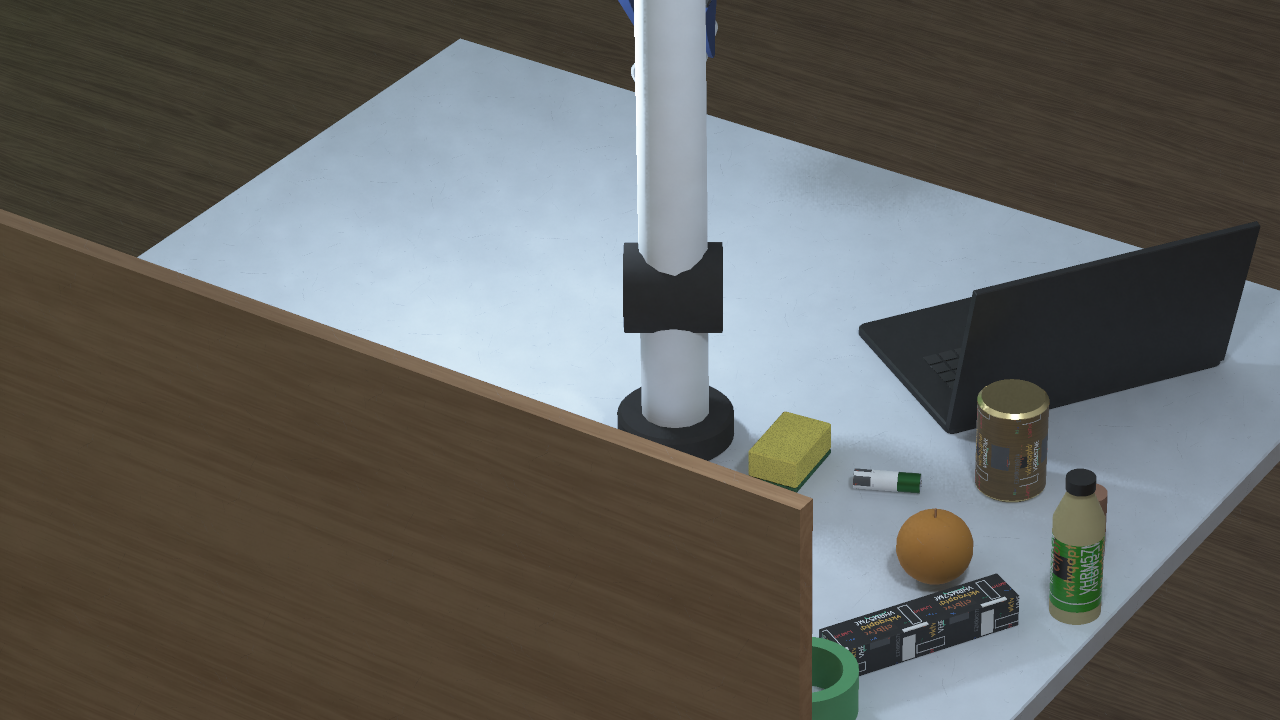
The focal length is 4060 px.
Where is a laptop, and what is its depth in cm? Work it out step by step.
Pixel: (1074, 327)
Opposite edges: (898, 378), (1242, 290)
Size in pixels = √((1242 − 898)² + (378 − 290)²) = 355 px
Physical size ≈ 38.1 cm
Depth = focal length × physical size ÷ size in pixels = 4060 × 38.1 ÷ 355 = 435.7 cm
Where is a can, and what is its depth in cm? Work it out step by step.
Pixel: (1011, 440)
Opposite edges: (1009, 502), (1014, 379)
Size in pixels = √((1014 − 1009)² + (502 − 379)²) = 123 px
Physical size ≈ 12.8 cm
Depth = focal length × physical size ÷ size in pixels = 4060 × 12.8 ÷ 123 = 422.5 cm
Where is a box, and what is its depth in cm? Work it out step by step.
Pixel: (927, 623)
Opposite edges: (913, 600), (930, 652)
Size in pixels = √((930 − 913)² + (652 − 600)²) = 55 px
Physical size ≈ 5.4 cm
Depth = focal length × physical size ÷ size in pixels = 4060 × 5.4 ÷ 55 = 398.6 cm
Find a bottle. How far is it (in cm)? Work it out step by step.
Pixel: (1077, 552)
Opposite edges: (1051, 545), (1103, 547)
Size in pixels = √((1103 − 1051)² + (547 − 545)²) = 52 px
Physical size ≈ 5.1 cm
Depth = focal length × physical size ÷ size in pixels = 4060 × 5.1 ÷ 52 = 398.2 cm
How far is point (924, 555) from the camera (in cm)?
405.1
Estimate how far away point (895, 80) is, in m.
6.803
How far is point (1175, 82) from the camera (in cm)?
677.9
